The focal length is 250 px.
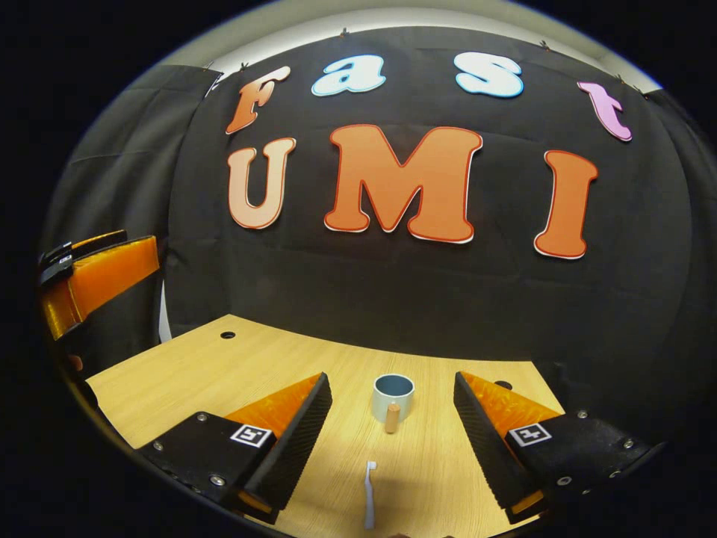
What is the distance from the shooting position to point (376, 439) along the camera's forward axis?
30.3 centimetres

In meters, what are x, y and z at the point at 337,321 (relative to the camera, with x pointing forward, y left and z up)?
(0.653, 0.061, -0.165)

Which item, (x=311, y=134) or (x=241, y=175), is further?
(x=241, y=175)

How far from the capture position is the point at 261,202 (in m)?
0.611

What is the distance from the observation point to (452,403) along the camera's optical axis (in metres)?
0.384

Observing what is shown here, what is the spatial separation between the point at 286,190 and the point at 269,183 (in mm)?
63

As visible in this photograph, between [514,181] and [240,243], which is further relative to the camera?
[240,243]

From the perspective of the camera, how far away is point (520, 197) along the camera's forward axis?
0.419 meters

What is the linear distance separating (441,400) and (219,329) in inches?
27.46

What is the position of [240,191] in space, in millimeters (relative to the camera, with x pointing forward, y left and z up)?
(625, 362, 261)

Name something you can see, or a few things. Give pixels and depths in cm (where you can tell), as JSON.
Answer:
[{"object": "toothbrush", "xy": [369, 493]}, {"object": "wooden handle", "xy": [392, 417], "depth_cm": 30.6}]

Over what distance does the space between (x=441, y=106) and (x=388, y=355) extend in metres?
0.722

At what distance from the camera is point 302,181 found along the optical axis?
55.7cm

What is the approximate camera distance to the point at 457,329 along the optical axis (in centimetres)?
55.9

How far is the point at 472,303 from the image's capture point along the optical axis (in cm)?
53.0

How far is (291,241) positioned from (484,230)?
0.476 m

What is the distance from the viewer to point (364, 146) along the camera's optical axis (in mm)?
486
